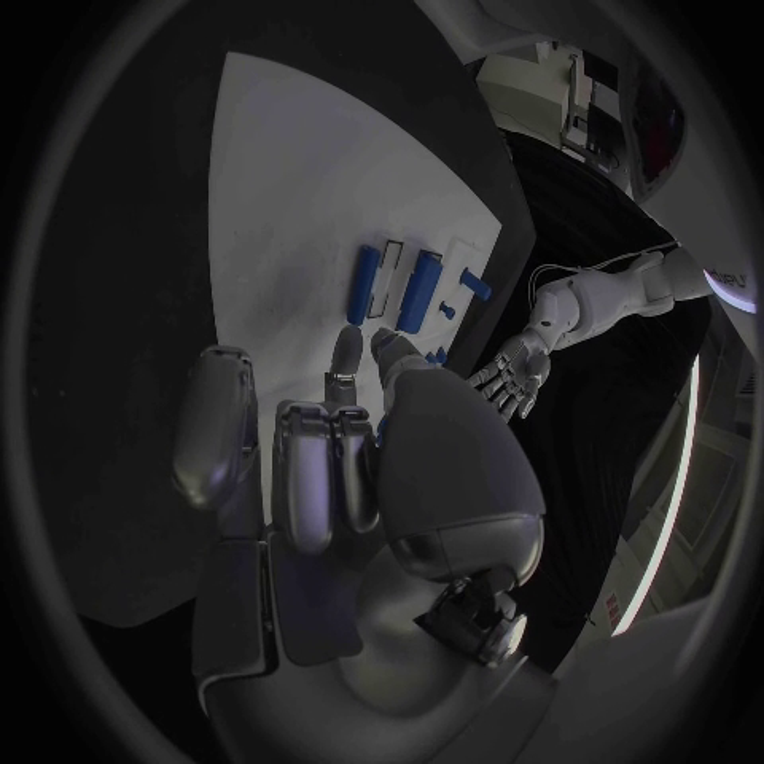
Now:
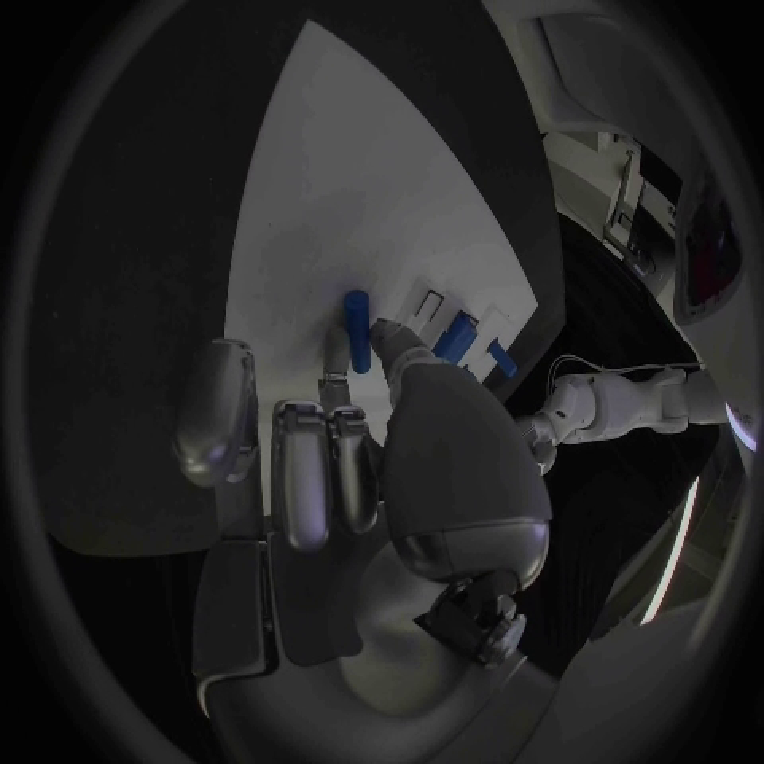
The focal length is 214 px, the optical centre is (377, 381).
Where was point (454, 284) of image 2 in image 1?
[412, 229]
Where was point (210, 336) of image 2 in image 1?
[203, 348]
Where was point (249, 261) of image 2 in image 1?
[225, 273]
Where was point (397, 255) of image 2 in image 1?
[352, 221]
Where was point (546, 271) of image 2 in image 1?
[503, 191]
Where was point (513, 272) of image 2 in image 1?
[468, 202]
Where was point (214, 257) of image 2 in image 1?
[194, 280]
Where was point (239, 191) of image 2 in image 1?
[204, 217]
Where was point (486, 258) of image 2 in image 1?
[437, 196]
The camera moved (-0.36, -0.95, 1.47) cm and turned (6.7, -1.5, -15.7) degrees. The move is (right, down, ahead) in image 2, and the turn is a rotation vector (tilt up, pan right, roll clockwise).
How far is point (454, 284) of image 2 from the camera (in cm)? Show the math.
In image 1: (412, 229)
Lens distortion: too large to triangulate
Estimated depth ≈ 16.6 cm
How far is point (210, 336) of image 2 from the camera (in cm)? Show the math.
In image 1: (203, 348)
Lens distortion: too large to triangulate
Estimated depth ≈ 9.3 cm
